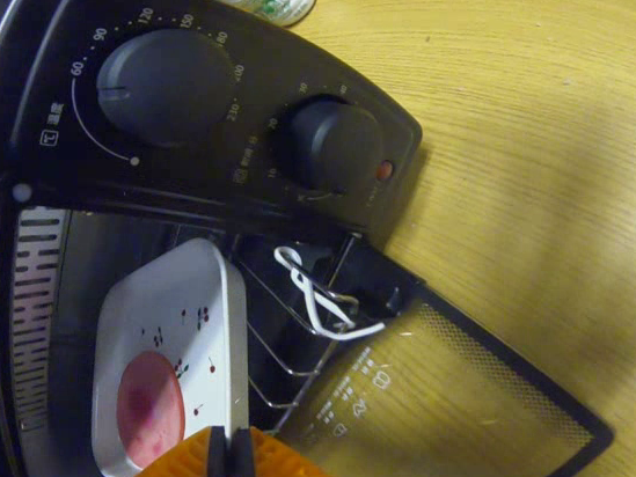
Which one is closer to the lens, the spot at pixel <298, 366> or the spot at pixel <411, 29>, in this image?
The spot at pixel <298, 366>.
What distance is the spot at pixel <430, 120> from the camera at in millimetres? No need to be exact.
205 millimeters.
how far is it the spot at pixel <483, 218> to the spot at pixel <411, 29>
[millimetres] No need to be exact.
156 millimeters.
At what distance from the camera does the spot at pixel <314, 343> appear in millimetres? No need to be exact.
177 millimeters.
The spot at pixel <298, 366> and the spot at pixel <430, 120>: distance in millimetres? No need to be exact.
171 millimeters.
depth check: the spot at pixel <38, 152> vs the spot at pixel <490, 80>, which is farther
The spot at pixel <490, 80>.
